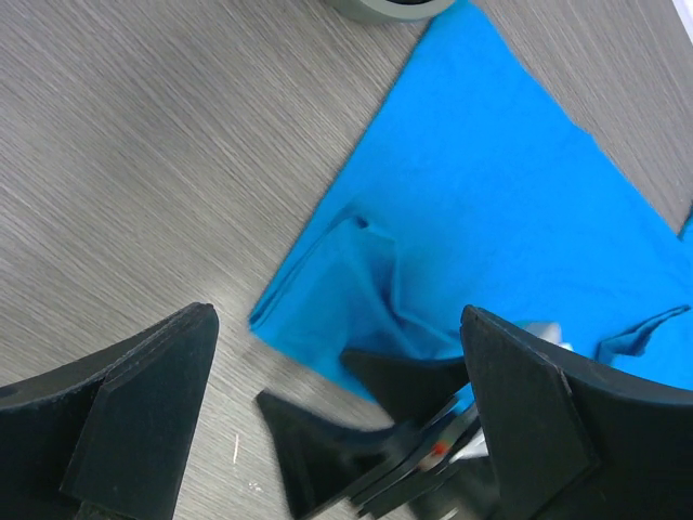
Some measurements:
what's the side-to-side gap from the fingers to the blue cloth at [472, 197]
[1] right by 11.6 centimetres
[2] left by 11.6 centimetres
[1] right by 11.6 centimetres
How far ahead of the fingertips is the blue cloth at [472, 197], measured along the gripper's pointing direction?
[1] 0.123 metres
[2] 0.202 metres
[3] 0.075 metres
[2] 0.202 metres
